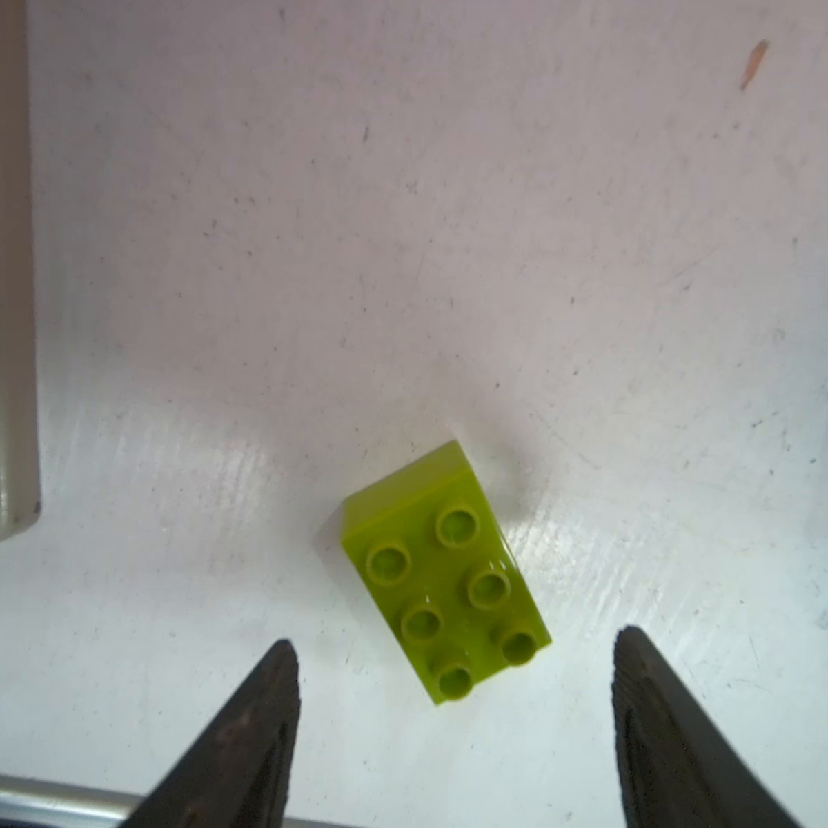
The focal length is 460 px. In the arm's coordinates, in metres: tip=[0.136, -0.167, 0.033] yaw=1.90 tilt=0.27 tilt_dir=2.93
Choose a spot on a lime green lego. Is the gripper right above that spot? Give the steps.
Lime green lego: pixel (445, 573)
Where the gripper would land: (421, 645)
Error right in the image ≈ 0.005 m
Error up in the image ≈ 0.015 m
Image right, in the arm's axes = (cos(yaw), sin(yaw)) = (cos(1.90), sin(1.90)) = (-0.323, 0.946)
Image up, in the arm's axes = (-sin(yaw), cos(yaw)) = (-0.946, -0.323)
Move = error right × image right + error up × image up = 0.005 × (-0.323, 0.946) + 0.015 × (-0.946, -0.323) = (-0.016, 0.000) m
Goal = tip + move = (0.136, -0.167) + (-0.016, 0.000) = (0.120, -0.167) m
Length of the move = √((-0.016)² + 0.000²) = 0.016 m
Lined up (within 0.02 m)? 0.016 < 0.02, so yes
